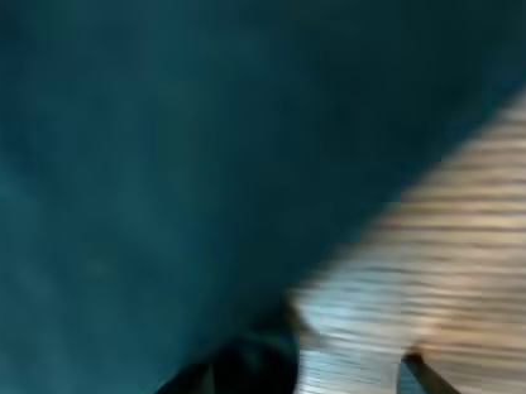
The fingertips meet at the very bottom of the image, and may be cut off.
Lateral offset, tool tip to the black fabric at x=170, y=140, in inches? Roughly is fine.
1 left

